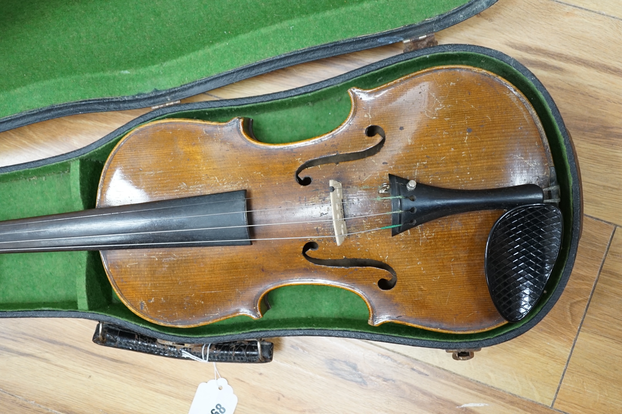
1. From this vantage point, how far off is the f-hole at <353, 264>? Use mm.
369
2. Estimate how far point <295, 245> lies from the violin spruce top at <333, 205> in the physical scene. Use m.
0.048
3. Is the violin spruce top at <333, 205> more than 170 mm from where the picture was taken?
yes
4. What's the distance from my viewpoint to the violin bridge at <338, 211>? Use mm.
350
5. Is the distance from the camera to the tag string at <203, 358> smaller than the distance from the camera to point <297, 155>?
no
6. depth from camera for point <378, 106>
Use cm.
35.3
